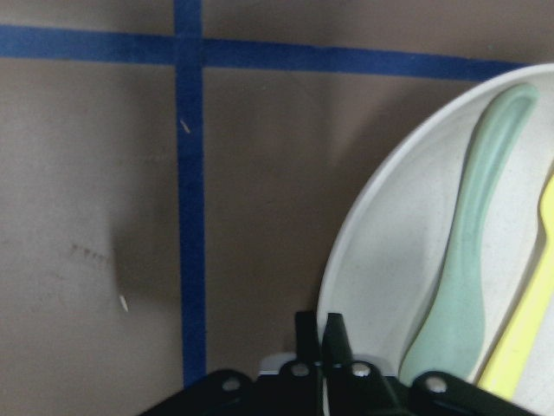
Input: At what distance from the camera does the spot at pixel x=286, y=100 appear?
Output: 16.8 cm
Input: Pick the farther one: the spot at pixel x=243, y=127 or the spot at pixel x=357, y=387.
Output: The spot at pixel x=243, y=127
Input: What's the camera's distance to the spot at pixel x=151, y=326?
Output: 17.3 cm
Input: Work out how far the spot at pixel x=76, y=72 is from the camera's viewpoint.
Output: 14.3 cm
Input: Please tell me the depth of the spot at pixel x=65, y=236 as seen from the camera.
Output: 15.4 cm
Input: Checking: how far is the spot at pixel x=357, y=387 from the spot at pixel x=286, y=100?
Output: 11.4 cm
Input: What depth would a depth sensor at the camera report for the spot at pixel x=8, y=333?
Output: 15.6 cm
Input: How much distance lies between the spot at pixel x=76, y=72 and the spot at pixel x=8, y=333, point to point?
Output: 10.3 cm
